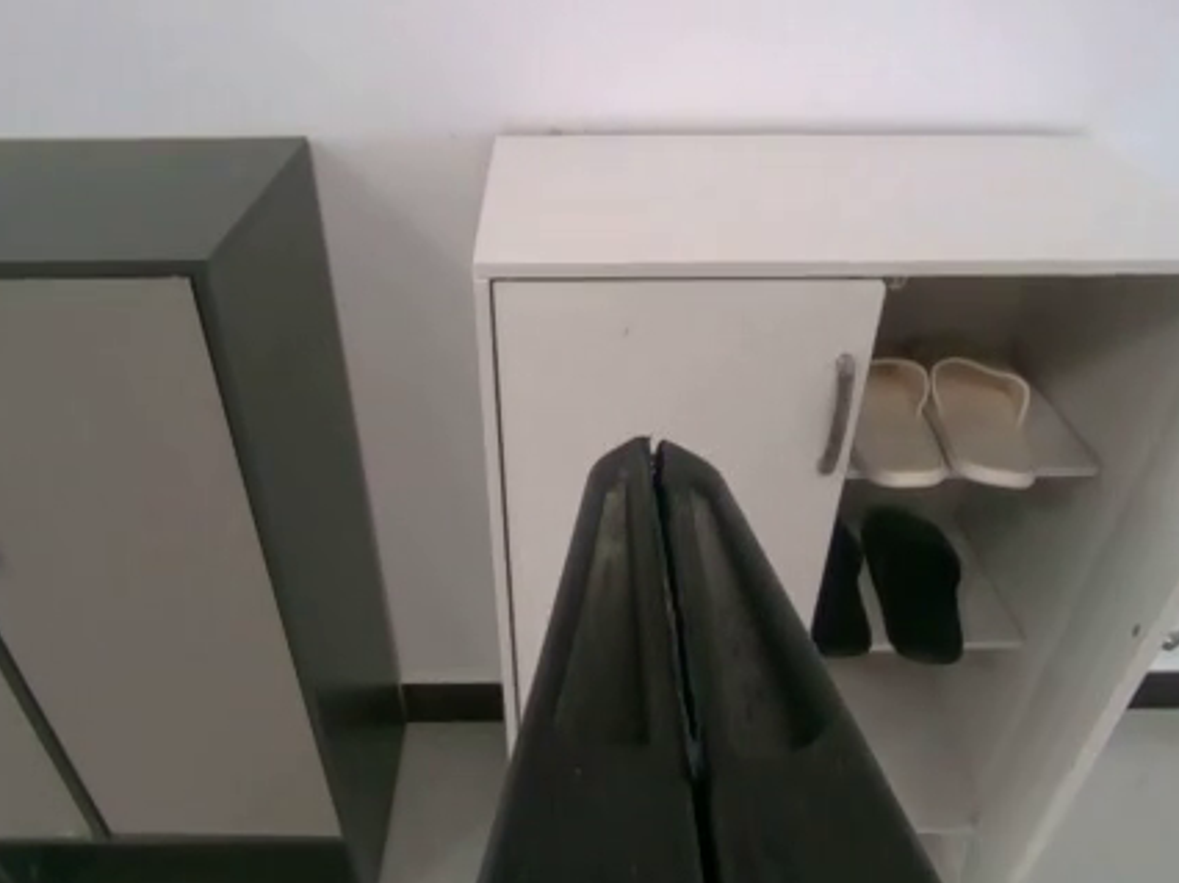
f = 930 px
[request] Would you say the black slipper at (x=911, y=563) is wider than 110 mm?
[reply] No
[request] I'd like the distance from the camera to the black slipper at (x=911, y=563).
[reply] Approx. 937 mm
